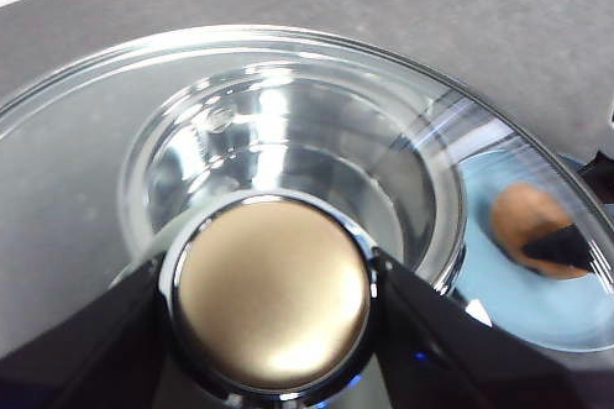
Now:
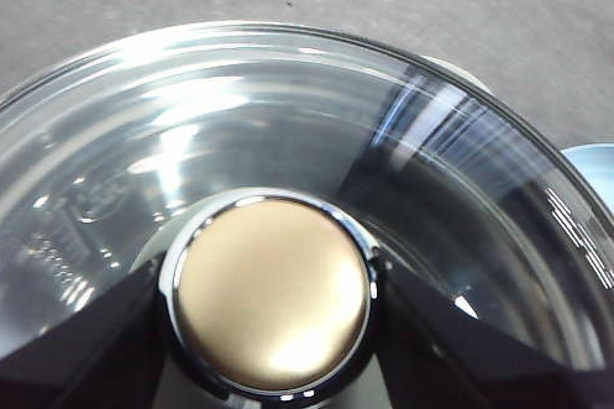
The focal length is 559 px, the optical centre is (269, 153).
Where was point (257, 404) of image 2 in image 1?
moved
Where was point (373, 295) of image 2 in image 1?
moved
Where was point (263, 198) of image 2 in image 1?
moved
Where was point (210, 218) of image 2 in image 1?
moved
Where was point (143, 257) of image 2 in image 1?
moved
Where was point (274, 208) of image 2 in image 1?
moved
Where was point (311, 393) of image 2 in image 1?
moved
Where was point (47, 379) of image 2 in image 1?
on the gripper
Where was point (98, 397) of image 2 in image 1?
on the gripper
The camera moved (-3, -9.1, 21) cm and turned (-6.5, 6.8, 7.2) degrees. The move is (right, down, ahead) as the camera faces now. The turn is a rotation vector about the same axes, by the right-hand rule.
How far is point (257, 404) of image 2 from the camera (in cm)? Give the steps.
Same point in image 1: it moved, so can't triangulate
Estimated depth ≈ 9.8 cm
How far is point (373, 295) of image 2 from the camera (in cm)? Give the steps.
Same point in image 1: it moved, so can't triangulate
Estimated depth ≈ 11.2 cm
